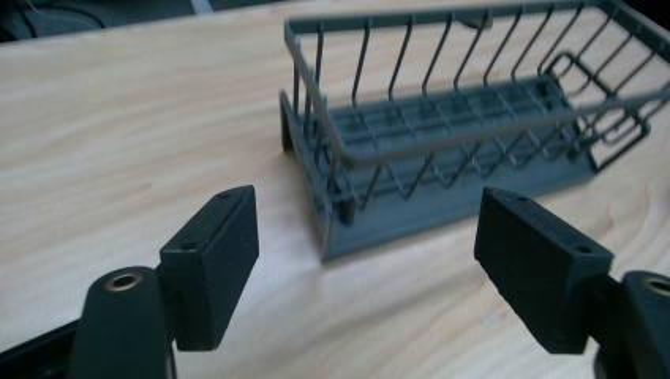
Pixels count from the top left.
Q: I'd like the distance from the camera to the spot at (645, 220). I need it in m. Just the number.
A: 0.271
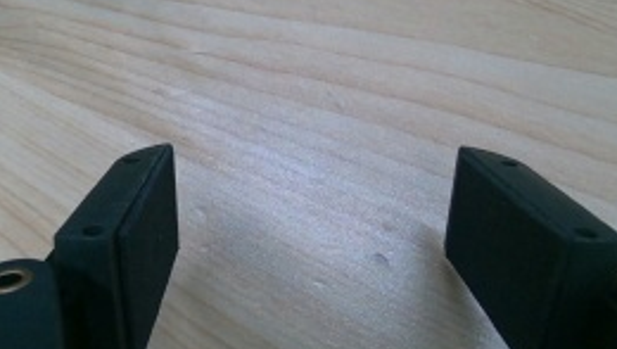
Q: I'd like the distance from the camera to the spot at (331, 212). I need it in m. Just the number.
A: 0.119
